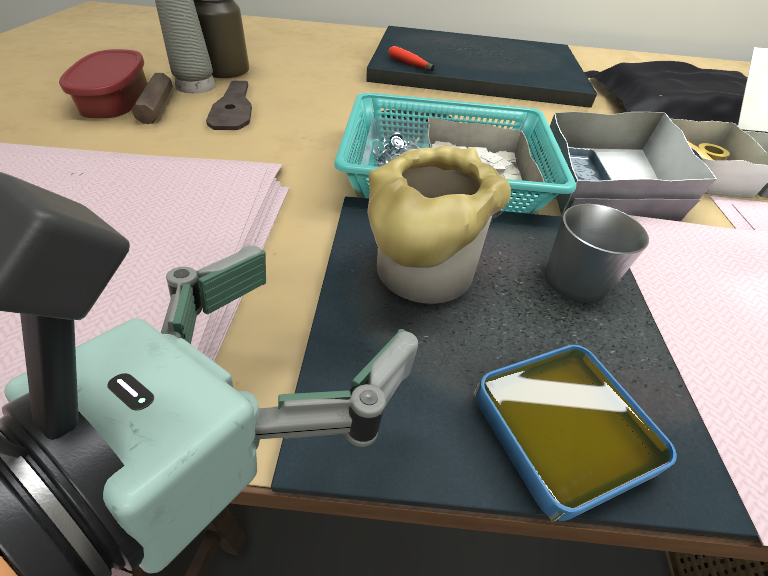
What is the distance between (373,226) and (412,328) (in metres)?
0.088

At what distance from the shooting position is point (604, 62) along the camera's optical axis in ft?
2.862

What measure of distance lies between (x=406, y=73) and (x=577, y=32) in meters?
0.597

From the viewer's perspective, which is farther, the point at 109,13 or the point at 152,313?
the point at 109,13

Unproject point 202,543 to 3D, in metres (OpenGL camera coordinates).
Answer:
(-0.312, -0.440, -0.704)

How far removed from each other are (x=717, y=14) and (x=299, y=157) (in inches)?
43.06

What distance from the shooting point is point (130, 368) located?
150 mm

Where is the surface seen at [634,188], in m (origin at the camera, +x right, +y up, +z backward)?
(0.264, 0.105, -0.431)

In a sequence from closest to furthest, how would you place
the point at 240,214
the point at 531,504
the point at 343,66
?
the point at 531,504 → the point at 240,214 → the point at 343,66

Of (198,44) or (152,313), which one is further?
(198,44)

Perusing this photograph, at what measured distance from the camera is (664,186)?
430mm

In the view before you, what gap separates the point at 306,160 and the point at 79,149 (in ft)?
0.887

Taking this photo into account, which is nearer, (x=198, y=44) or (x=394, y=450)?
(x=394, y=450)

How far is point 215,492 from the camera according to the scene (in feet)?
0.493

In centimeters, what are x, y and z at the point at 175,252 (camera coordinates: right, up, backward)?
(-18.5, 3.1, -36.2)

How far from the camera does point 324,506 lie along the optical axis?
0.245m

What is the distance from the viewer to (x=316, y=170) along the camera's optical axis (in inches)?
19.43

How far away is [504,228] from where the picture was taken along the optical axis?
421 mm

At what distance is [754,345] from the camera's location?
32.9 centimetres

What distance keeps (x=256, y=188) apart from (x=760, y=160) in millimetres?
611

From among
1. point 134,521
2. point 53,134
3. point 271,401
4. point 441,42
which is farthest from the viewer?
point 441,42

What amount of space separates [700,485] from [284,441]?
0.839ft

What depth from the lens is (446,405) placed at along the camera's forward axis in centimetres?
27.6
